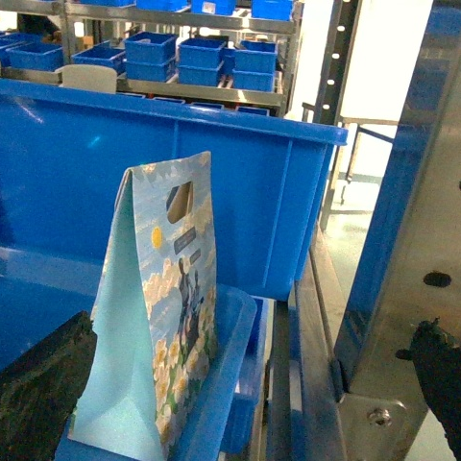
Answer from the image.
Checking alignment with the bag @ column 159, row 298: does the arm go left or right? Reply in plain English.
Left, that's it.
Check: the steel rack post @ column 443, row 211 lies to the left of the end effector?
Nope
Estimate the distance between the camera and the steel rack post @ column 443, row 211. Report lengths in inches. Roughly is fine. Reply in plain English.
The camera is 7 inches from the steel rack post @ column 443, row 211.
What's the approach distance from the fingertips to the bag @ column 159, row 298 in inches? Roughly is fine. Reply in plain English.
Around 3 inches to go.
